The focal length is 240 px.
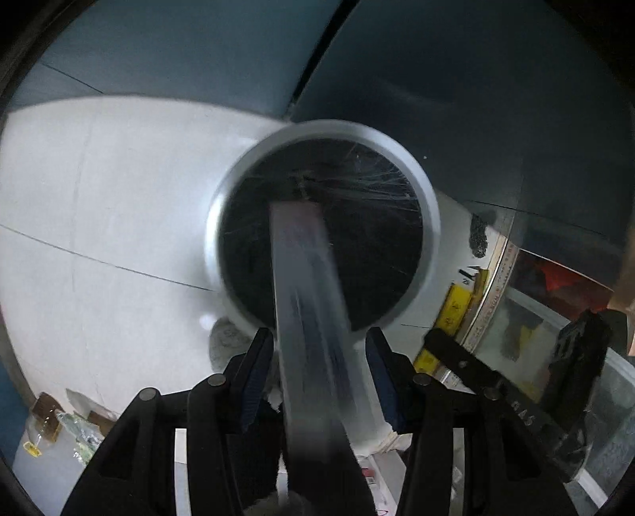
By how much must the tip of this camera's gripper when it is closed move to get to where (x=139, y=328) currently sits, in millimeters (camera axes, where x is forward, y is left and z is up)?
(217, 329, -73)

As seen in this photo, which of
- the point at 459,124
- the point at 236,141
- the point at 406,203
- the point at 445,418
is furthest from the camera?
the point at 236,141

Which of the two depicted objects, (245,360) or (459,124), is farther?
(459,124)

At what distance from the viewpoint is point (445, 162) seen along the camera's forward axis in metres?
0.228

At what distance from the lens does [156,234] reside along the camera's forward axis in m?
0.311

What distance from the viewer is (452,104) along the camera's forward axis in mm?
110

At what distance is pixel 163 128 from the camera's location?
0.262 m

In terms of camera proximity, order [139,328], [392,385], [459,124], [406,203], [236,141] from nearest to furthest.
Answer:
1. [392,385]
2. [459,124]
3. [406,203]
4. [236,141]
5. [139,328]

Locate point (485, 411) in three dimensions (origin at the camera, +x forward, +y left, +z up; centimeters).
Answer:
(5.3, -5.2, -4.5)

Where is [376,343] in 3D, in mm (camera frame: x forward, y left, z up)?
(101, -25, -32)

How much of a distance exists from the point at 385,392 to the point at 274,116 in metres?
0.337

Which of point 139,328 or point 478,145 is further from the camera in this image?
point 139,328

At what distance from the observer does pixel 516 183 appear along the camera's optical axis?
0.548 feet

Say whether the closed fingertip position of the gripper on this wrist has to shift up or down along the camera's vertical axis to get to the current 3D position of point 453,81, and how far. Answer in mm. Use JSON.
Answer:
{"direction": "up", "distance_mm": 136}

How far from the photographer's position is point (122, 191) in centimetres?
27.4

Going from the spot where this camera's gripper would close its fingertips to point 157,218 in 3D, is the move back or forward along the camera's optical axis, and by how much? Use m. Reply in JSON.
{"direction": "forward", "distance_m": 0.174}

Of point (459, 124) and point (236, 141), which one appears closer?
point (459, 124)

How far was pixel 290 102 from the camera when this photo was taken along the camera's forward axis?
216mm

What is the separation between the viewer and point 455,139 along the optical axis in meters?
0.161

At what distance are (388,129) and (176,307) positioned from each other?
40.2 centimetres

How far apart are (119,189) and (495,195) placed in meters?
0.541

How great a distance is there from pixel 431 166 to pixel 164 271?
419mm

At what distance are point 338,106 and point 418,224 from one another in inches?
5.94

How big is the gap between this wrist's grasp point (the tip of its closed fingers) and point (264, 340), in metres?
0.035

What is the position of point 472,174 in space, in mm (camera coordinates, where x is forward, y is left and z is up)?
(219, -172, 108)

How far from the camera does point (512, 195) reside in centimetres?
20.1

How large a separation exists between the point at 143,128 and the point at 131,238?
177 mm
